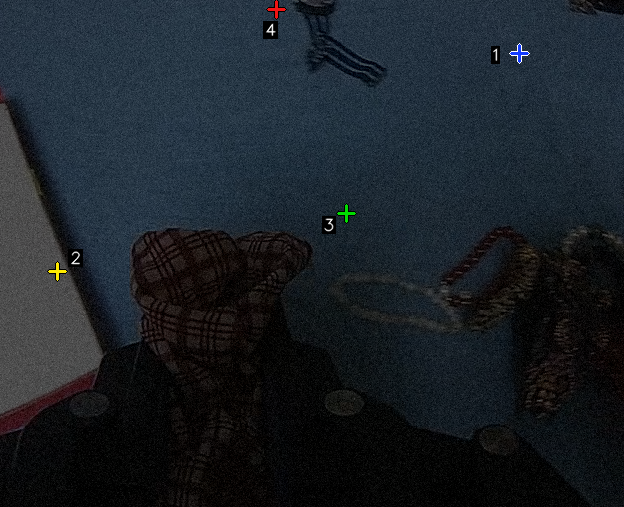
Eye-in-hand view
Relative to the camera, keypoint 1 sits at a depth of 17.5 inches.
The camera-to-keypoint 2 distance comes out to 11.0 inches.
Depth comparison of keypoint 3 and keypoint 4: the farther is keypoint 4.
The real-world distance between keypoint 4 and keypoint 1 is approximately 9.8 inches.
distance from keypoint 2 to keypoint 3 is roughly 7.3 inches
